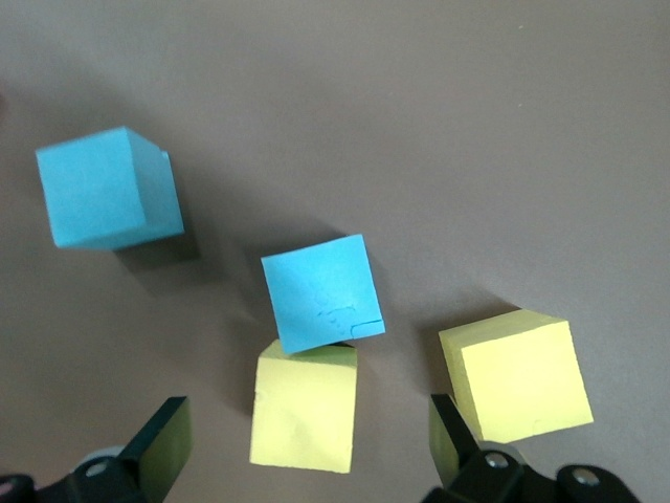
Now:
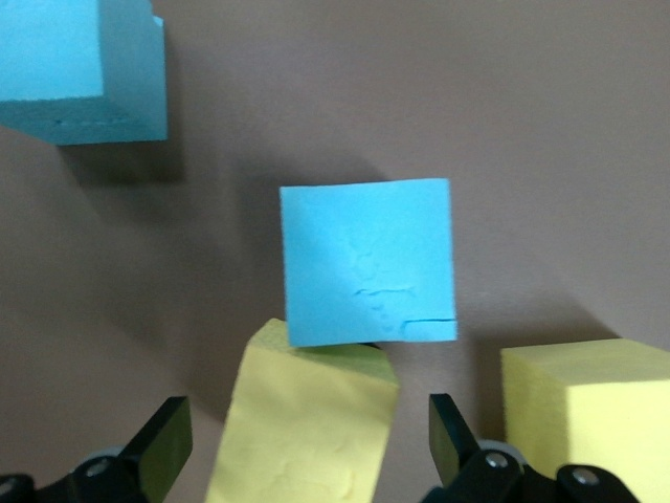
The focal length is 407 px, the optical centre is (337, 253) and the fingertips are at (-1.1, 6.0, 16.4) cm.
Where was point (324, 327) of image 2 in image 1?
[302, 339]
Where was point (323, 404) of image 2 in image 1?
[313, 388]
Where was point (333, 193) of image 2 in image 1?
[294, 256]
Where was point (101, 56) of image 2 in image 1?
[141, 202]
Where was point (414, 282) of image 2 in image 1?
[352, 301]
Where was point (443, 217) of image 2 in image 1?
[364, 258]
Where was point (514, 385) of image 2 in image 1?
[447, 355]
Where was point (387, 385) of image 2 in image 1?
[351, 369]
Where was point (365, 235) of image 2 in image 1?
[318, 278]
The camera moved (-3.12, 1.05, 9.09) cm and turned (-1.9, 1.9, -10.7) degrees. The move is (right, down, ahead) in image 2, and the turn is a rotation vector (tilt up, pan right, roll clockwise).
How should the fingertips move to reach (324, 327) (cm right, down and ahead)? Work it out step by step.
Match in image 1: (302, 339)
Lens distortion: small
Corrected for the turn = (302, 339) rotated by (1.9, -1.9, 10.7) degrees = (275, 316)
Shift in x = 275 - 324 = -49 px
Pixels from centre = 275 - 337 = -62 px
Depth = (focal length * move right - pixels from centre * move ahead) / shift = (407 * (-3.12) - (-62) * 9.09) / (-49) = (-1269.84 - (-563.58)) / (-49) = -706.26 / (-49) = 14.4 cm
Right of the camera = (x - centre x) * depth / focal length = (324 - 337) * 14.4 / 407 = -0.5 cm
Down from the camera = (y - centre y) * depth / focal length = (327 - 253) * 14.4 / 407 = 2.6 cm
From the fingertips = (right, down, depth) - fingertips = (-0.5, 2.6, 14.4) - (-1.1, 6.0, 16.4) = (0.6, -3.4, -2.0) cm
Between the fingers? no
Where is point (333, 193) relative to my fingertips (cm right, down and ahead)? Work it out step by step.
Match in image 1: (294, 256)
Lens distortion: small
Corrected for the turn = (294, 256) rotated by (1.9, -1.9, 10.7) degrees = (282, 233)
Shift in x = 282 - 333 = -51 px
Pixels from centre = 282 - 337 = -55 px
Depth = (focal length * move right - pixels from centre * move ahead) / shift = (407 * (-3.12) - (-55) * 9.09) / (-51) = (-1269.84 - (-499.95)) / (-51) = -769.89 / (-51) = 15.1 cm
Right of the camera = (x - centre x) * depth / focal length = (333 - 337) * 15.1 / 407 = -0.1 cm
Down from the camera = (y - centre y) * depth / focal length = (193 - 253) * 15.1 / 407 = -2.2 cm
From the fingertips = (right, down, depth) - fingertips = (-0.1, -2.2, 15.1) - (-1.1, 6.0, 16.4) = (1.0, -8.2, -1.3) cm
Between the fingers? no
